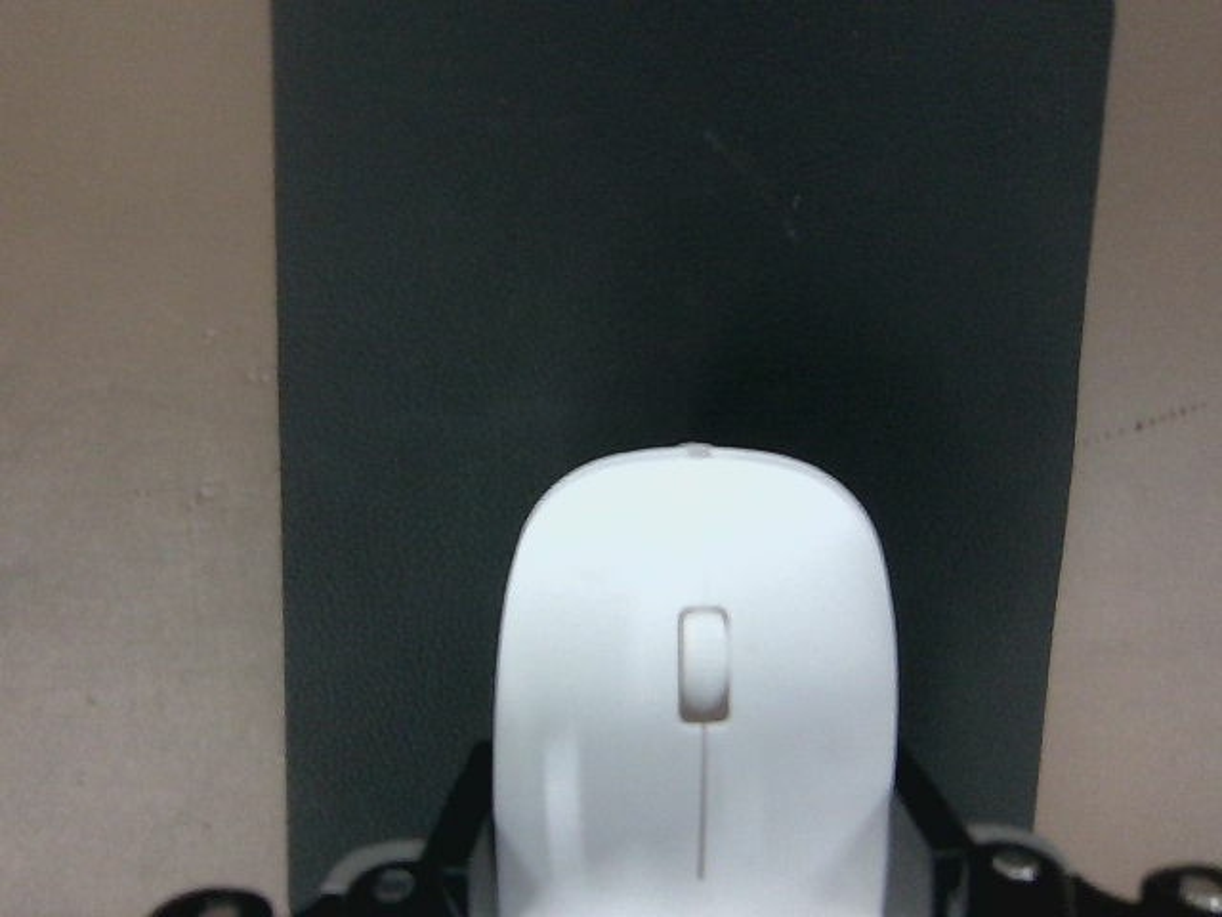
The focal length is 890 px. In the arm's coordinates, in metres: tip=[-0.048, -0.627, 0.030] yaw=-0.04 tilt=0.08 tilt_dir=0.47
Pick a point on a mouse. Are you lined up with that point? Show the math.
Mouse: pixel (694, 717)
Going straight down, the gripper lands at: (680, 778)
Gap right in the image ≈ -0.002 m
Gap up in the image ≈ 0.023 m
Image right, in the arm's axes = (cos(yaw), sin(yaw)) = (cos(-0.04), sin(-0.04)) = (0.999, -0.040)
Image up, in the arm's axes = (-sin(yaw), cos(yaw)) = (0.040, 0.999)
Move = gap right * image right + gap up * image up = -0.002 * (0.999, -0.040) + 0.023 * (0.040, 0.999) = (-0.001, 0.023) m
Goal = tip + move = (-0.048, -0.627) + (-0.001, 0.023) = (-0.049, -0.604) m
Length of the move = sqrt((-0.001)^2 + 0.023^2) = 0.023 m
Lined up (within 0.02 m)? 0.023 >= 0.02, so no
